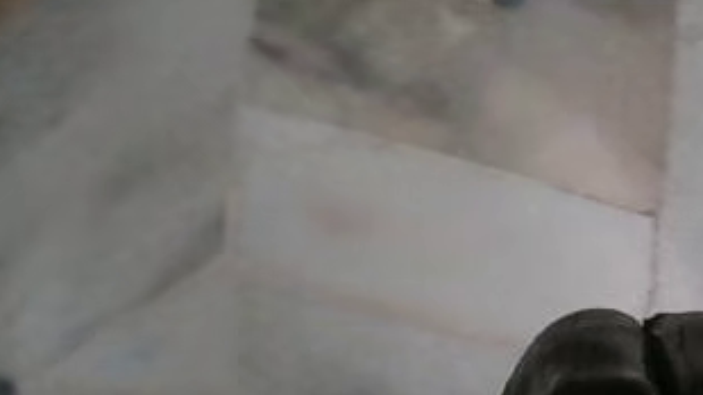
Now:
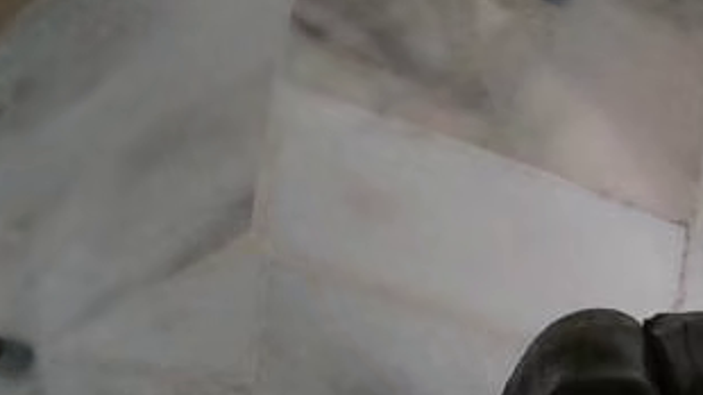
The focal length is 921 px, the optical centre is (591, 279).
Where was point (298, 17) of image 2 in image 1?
[257, 39]
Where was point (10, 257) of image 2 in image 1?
out of view
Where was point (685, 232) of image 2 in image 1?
[654, 222]
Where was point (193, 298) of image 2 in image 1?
[171, 323]
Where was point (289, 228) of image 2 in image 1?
[261, 247]
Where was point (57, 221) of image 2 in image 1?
[31, 256]
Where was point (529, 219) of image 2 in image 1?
[498, 221]
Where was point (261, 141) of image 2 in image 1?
[228, 164]
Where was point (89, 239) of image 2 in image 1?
[64, 272]
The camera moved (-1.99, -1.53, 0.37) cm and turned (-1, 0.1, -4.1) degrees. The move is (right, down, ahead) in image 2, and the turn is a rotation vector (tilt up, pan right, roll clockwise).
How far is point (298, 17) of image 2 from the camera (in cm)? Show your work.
Match in image 1: (257, 39)
Lens distortion: small
Without the rotation = (257, 39) rotated by (1, -0.1, 4.1) degrees = (272, -2)
Disparity in x = 272 - 298 = -26 px
Pixels from centre = 272 - 591 = -319 px
Depth = (focal length × move right - pixels from centre × move ahead) / disparity = (921 × (-1.99) - (-319) × 0.37) / (-26) = (-1832.79 - (-118.03)) / (-26) = -1714.76 / (-26) = 66.0 cm
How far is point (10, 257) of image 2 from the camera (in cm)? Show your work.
Match in image 1: out of view, so can't triangulate
Depth ≈ 63.8 cm
